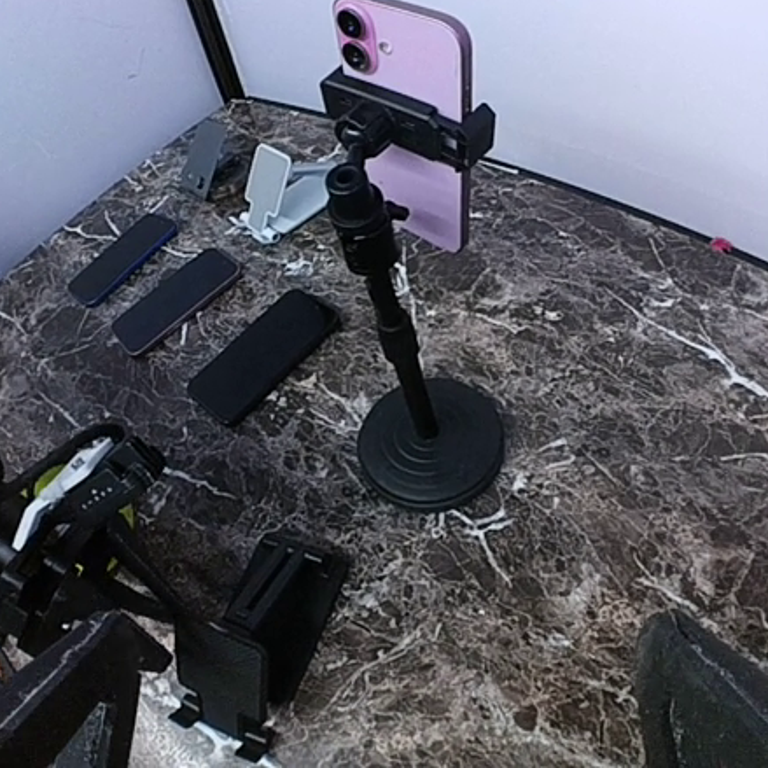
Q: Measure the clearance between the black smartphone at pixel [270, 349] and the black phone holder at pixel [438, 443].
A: 9.7 cm.
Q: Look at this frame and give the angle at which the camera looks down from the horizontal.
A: 53°.
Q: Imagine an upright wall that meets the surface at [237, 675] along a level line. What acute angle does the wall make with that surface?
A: 41°.
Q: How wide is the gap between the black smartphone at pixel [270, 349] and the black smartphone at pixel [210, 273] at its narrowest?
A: 6.8 cm.
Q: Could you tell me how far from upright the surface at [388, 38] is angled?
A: 1°.
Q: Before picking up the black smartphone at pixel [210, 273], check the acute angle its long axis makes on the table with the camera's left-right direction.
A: 43°.
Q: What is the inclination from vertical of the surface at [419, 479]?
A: 86°.
